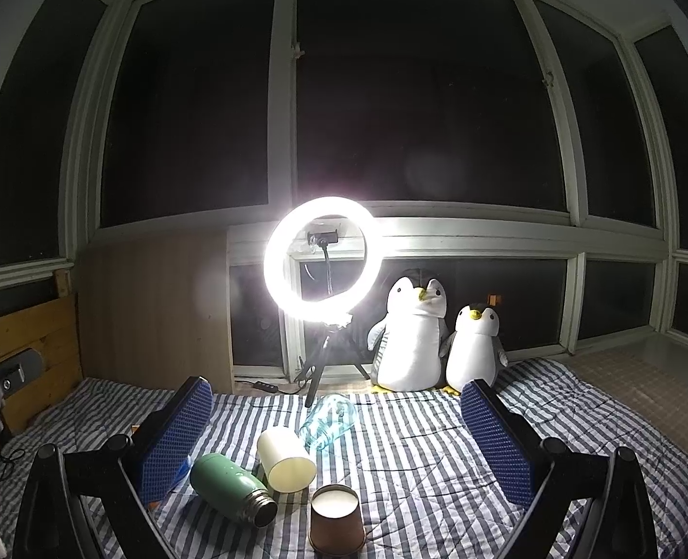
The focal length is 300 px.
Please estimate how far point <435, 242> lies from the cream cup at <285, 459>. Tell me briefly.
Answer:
roughly 59.3cm
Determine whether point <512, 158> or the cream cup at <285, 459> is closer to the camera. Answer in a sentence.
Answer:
Pretty sure it's the cream cup at <285, 459>.
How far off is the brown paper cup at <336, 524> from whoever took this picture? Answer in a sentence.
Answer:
It's 24.0cm away.
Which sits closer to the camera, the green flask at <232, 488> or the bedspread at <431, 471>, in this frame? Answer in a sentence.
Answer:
That would be the green flask.
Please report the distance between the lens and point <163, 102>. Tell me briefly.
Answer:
Maybe 67.4cm.
